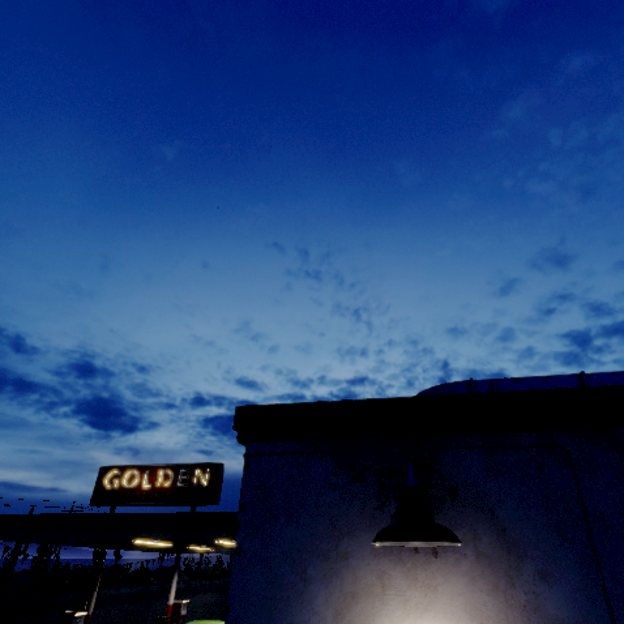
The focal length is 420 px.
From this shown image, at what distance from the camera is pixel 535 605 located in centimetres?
220

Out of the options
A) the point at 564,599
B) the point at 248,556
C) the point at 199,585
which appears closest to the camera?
the point at 564,599

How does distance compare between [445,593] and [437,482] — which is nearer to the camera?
[445,593]

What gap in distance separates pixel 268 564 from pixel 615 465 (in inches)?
89.6

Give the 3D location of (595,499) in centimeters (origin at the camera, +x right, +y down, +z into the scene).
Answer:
(172, 115, 239)

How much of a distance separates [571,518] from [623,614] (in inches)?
19.3

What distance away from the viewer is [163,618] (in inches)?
804

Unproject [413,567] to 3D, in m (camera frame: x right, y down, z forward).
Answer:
(0.62, 1.56, 2.43)

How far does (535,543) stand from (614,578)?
16.2 inches

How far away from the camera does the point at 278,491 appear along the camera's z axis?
9.40 ft

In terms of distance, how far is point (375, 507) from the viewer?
2663mm

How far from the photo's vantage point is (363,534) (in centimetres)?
259

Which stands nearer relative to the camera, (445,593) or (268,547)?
(445,593)

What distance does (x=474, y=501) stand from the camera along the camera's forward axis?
2.54 m

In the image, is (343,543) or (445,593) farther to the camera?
(343,543)

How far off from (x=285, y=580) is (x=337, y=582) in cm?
33

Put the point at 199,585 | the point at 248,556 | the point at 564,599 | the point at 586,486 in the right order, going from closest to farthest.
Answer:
the point at 564,599
the point at 586,486
the point at 248,556
the point at 199,585

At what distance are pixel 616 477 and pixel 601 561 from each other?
1.66ft

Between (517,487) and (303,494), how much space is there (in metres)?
1.39

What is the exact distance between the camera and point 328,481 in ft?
9.26

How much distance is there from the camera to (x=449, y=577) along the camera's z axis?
2.36 meters

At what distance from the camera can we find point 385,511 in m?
2.64

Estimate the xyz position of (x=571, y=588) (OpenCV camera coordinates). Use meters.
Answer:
(1.46, 1.56, 2.20)
